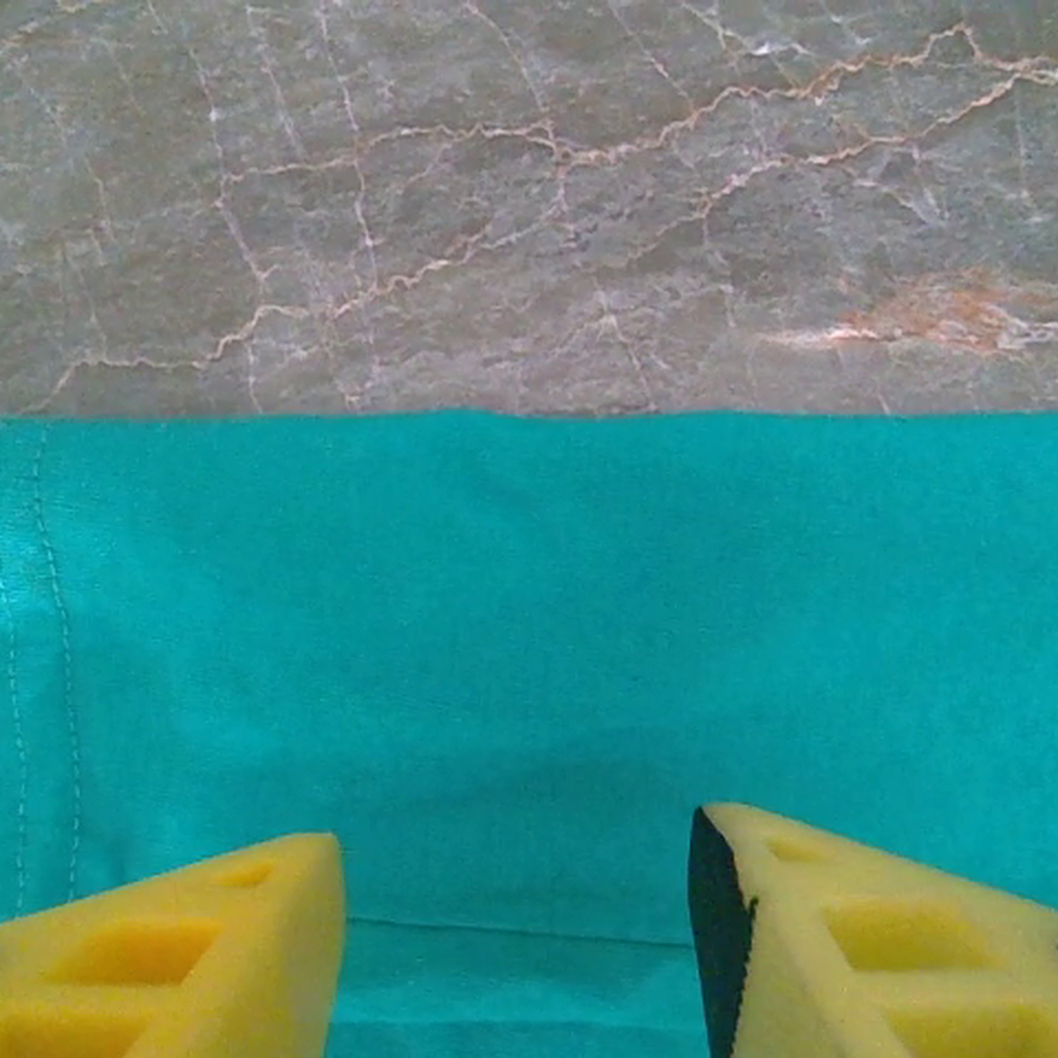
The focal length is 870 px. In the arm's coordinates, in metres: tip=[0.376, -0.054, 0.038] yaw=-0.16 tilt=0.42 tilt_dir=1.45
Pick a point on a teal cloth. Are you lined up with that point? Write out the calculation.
Teal cloth: pixel (472, 644)
Spot straight below the gripper: (519, 789)
Error right in the picture ≈ -0.006 m
Error up in the picture ≈ 0.020 m
Picture right, in the arm's axes = (cos(yaw), sin(yaw)) = (cos(-0.16), sin(-0.16)) = (0.987, -0.159)
Picture up, in the arm's axes = (-sin(yaw), cos(yaw)) = (0.159, 0.987)
Move = error right × picture right + error up × picture up = -0.006 × (0.987, -0.159) + 0.020 × (0.159, 0.987) = (-0.003, 0.021) m
New position = tip + move = (0.376, -0.054) + (-0.003, 0.021) = (0.373, -0.033) m
Length of the move = √((-0.003)² + 0.021²) = 0.021 m
Lined up (within 0.02 m)? 0.021 ≥ 0.02, so no
